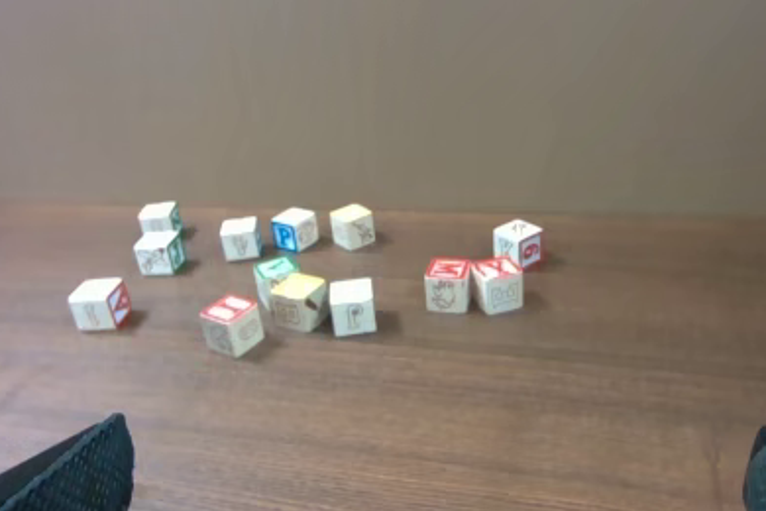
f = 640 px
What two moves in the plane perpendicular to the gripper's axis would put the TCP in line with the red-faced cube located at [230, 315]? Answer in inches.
left: 5.8 in and down: 6.7 in
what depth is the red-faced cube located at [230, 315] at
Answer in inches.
approx. 17.3 in
